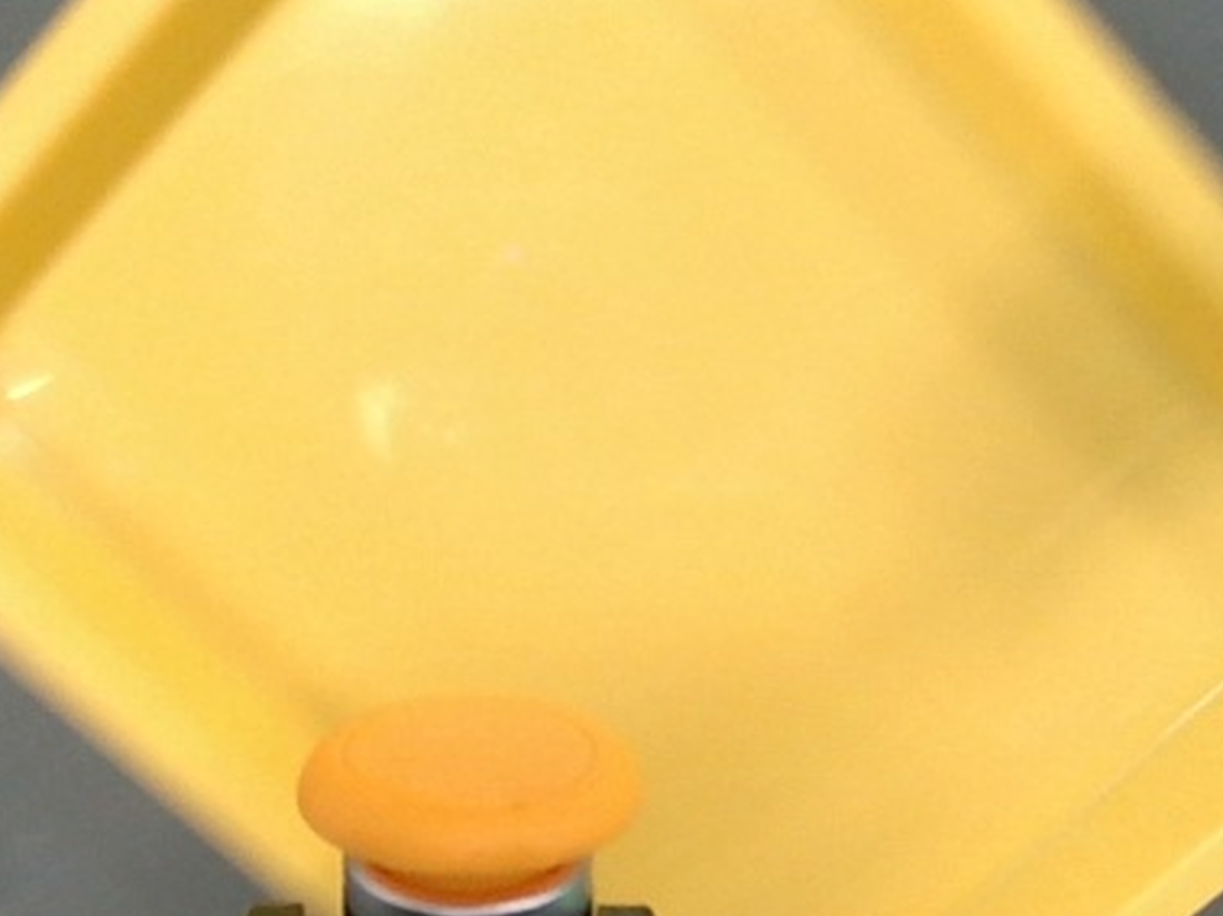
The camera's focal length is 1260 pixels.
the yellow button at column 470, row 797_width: 1.5 inches
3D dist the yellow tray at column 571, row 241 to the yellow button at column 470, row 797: 7.4 inches
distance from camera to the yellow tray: 11.7 inches
